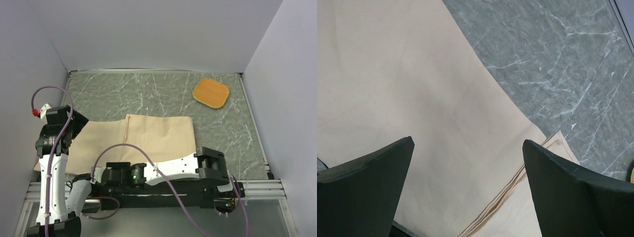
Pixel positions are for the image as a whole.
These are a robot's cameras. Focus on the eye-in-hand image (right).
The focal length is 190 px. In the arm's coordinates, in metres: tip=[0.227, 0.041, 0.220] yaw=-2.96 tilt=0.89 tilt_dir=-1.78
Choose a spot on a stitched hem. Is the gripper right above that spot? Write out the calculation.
Stitched hem: at (515, 183)
Going straight down, the gripper lands at: (421, 121)
Error right in the image ≈ 0.152 m
Error up in the image ≈ -0.111 m
Image right, in the arm's axes = (cos(yaw), sin(yaw)) = (cos(-2.96), sin(-2.96)) = (-0.984, -0.181)
Image up, in the arm's axes = (-sin(yaw), cos(yaw)) = (0.181, -0.984)
Move = error right × image right + error up × image up = 0.152 × (-0.984, -0.181) + (-0.111) × (0.181, -0.984) = (-0.170, 0.082) m
Target = tip + move = (0.227, 0.041) + (-0.170, 0.082) = (0.057, 0.123) m
Length of the move = √((-0.170)² + 0.082²) = 0.189 m
Lined up (within 0.02 m)? 0.189 ≥ 0.02, so no
